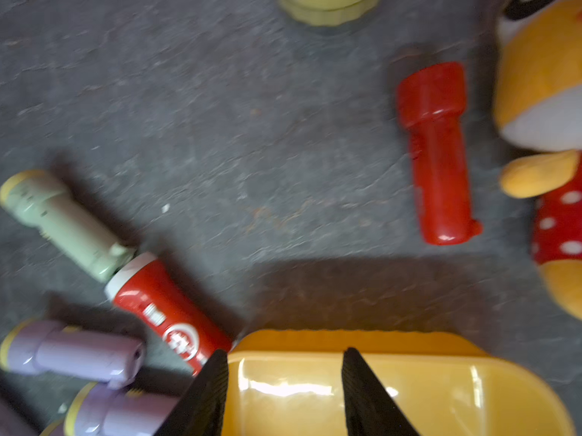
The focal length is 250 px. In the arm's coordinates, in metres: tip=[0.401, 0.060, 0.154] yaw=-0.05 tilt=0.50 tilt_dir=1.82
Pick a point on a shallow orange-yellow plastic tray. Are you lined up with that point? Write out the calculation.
Shallow orange-yellow plastic tray: pixel (473, 401)
Spot straight below the gripper: (307, 282)
Gap right in the image ≈ 0.141 m
Gap up in the image ≈ -0.088 m
Image right, in the arm's axes = (cos(yaw), sin(yaw)) = (cos(-0.05), sin(-0.05)) = (0.999, -0.050)
Image up, in the arm's axes = (-sin(yaw), cos(yaw)) = (0.050, 0.999)
Move = gap right × image right + gap up × image up = 0.141 × (0.999, -0.050) + (-0.088) × (0.050, 0.999) = (0.136, -0.095) m
Target = tip + move = (0.401, 0.060) + (0.136, -0.095) = (0.537, -0.035) m
Distance to move = √(0.136² + (-0.095)²) = 0.166 m
Lined up (within 0.02 m)? 0.166 ≥ 0.02, so no
